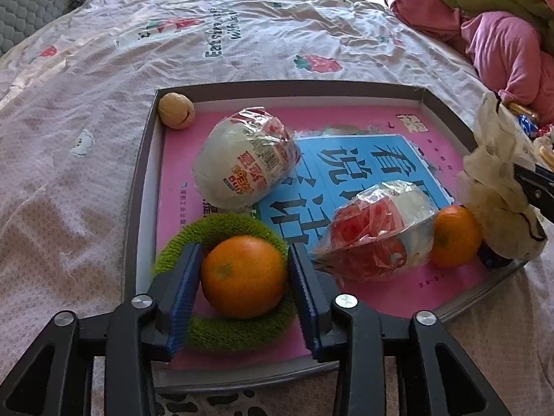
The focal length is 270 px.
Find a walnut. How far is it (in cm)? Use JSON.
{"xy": [175, 110], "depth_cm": 21.2}
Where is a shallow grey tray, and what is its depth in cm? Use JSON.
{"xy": [138, 186], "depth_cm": 15.2}
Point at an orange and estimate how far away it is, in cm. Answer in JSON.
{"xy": [243, 283], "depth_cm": 9.5}
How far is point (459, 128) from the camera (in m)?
0.221
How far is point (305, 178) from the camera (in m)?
0.194
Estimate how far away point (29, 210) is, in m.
0.147
